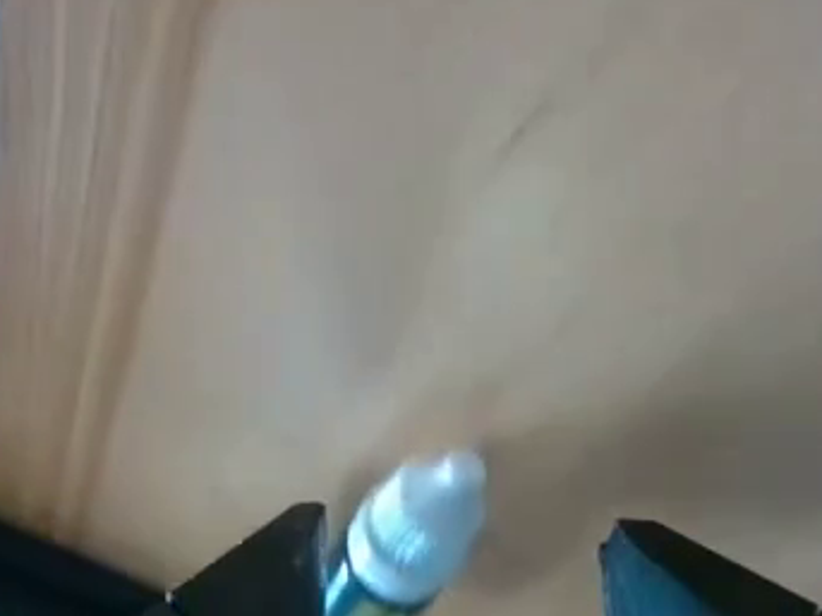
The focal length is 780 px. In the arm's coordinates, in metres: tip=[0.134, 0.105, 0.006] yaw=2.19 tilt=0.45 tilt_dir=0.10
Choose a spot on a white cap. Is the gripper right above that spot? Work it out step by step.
White cap: at (420, 518)
Going straight down, the gripper lands at: (489, 474)
Offset right in the picture ~ -0.010 m
Offset up in the picture ~ -0.007 m
Picture right, in the arm's axes = (cos(yaw), sin(yaw)) = (cos(2.19), sin(2.19)) = (-0.580, 0.814)
Picture up, in the arm's axes = (-sin(yaw), cos(yaw)) = (-0.814, -0.580)
Move = offset right * picture right + offset up * picture up = -0.010 * (-0.580, 0.814) + (-0.007) * (-0.814, -0.580) = (0.011, -0.004) m
Goal = tip + move = (0.134, 0.105) + (0.011, -0.004) = (0.145, 0.101) m
Distance to move = sqrt(0.011**2 + (-0.004)**2) = 0.012 m
Lined up (within 0.02 m)? 0.012 < 0.02, so yes
